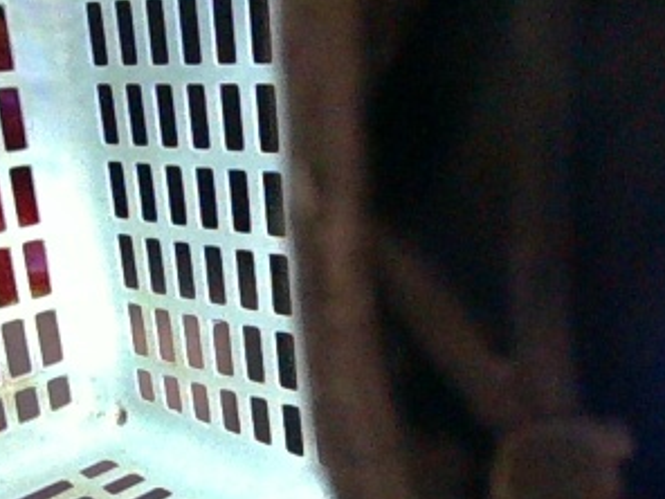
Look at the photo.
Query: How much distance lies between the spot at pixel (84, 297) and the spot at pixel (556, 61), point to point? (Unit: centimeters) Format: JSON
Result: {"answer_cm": 30}
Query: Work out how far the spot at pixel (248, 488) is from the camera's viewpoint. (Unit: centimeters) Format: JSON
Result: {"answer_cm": 32}
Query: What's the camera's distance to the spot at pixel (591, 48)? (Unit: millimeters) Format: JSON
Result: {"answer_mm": 73}
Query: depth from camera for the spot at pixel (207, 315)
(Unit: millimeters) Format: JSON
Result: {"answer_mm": 321}
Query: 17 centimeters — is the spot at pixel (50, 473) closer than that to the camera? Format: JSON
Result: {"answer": false}
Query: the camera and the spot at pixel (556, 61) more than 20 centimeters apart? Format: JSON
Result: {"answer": false}
